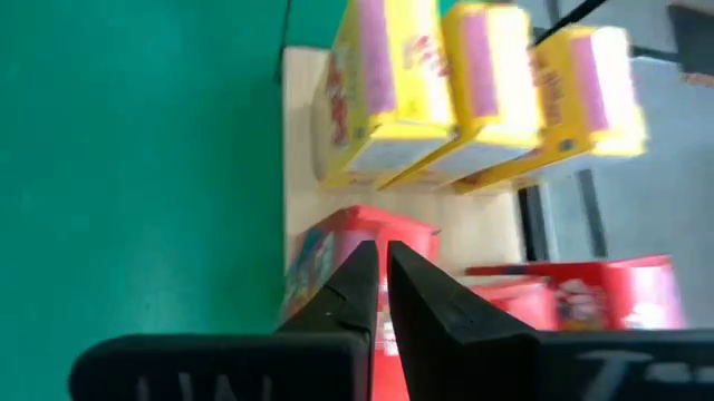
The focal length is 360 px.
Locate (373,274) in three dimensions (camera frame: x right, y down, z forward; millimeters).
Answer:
(4, 17, 81)

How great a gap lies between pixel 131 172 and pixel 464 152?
0.784 feet

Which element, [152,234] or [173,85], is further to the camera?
[173,85]

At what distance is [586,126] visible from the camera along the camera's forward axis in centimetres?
18.8

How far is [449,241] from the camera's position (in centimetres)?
28.5

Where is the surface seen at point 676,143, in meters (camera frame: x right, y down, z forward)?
(1.540, -0.266, 1.718)

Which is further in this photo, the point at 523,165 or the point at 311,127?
the point at 311,127

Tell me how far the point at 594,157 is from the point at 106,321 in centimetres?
32.2

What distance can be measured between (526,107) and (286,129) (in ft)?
0.533

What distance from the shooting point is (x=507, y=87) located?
0.169 meters

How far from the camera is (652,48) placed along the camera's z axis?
1816 millimetres

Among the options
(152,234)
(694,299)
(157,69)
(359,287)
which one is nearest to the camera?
(359,287)

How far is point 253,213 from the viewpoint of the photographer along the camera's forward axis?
28.9cm

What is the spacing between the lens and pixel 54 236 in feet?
0.809

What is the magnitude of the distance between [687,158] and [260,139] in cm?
219.7

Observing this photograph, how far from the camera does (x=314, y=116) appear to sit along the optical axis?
26.5 cm

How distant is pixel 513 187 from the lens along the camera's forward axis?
27.5 centimetres
